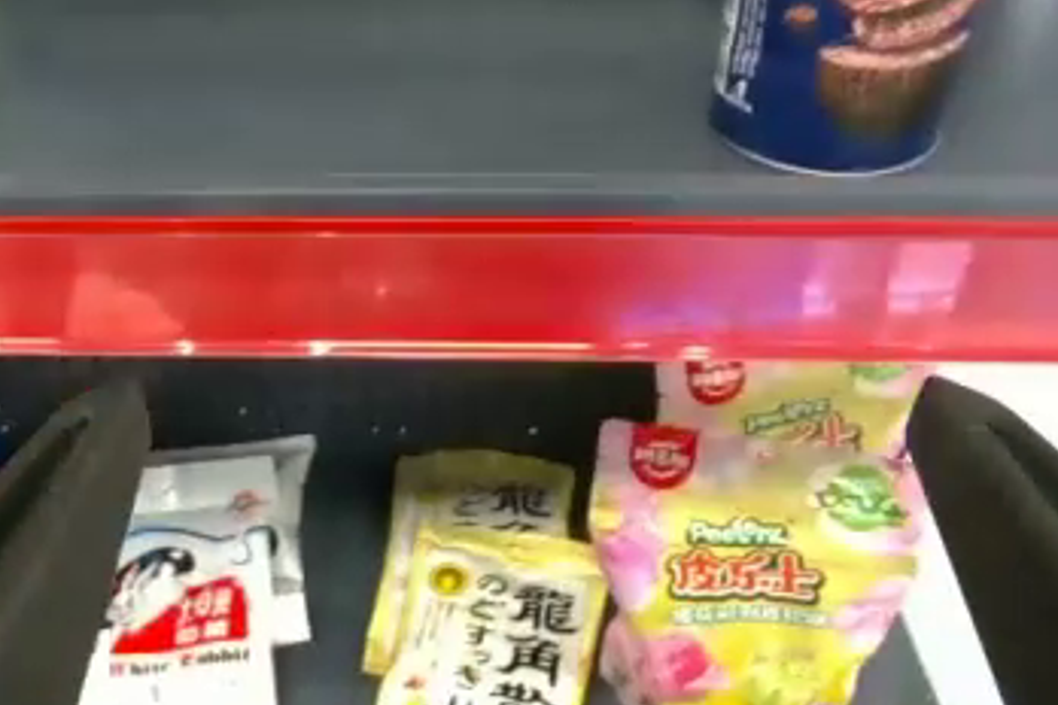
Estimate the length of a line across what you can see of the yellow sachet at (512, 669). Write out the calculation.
Physical span ~ 11.8 cm
Edges: (405, 646), (589, 686)
Span in the image = sqrt((589 - 405)**2 + (686 - 646)**2) = 188 px
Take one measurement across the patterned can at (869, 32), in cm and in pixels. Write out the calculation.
Physical span ~ 6.1 cm
Edges: (724, 18), (966, 42)
Span in the image = sqrt((966 - 724)**2 + (42 - 18)**2) = 243 px
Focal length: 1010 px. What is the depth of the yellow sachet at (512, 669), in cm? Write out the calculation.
Depth = focal length * physical span / span in the image = 1010 * 11.8 / 188 = 63.4 cm
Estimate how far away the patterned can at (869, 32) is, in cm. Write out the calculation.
Depth = focal length * physical span / span in the image = 1010 * 6.1 / 243 = 25.4 cm
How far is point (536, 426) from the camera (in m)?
0.765
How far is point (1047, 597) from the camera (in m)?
0.099
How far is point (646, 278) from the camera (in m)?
0.278
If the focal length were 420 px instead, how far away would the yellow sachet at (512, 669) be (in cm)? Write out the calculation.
Depth = focal length * physical span / span in the image = 420 * 11.8 / 188 = 26.4 cm
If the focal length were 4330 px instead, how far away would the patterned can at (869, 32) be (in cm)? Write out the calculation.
Depth = focal length * physical span / span in the image = 4330 * 6.1 / 243 = 108.7 cm
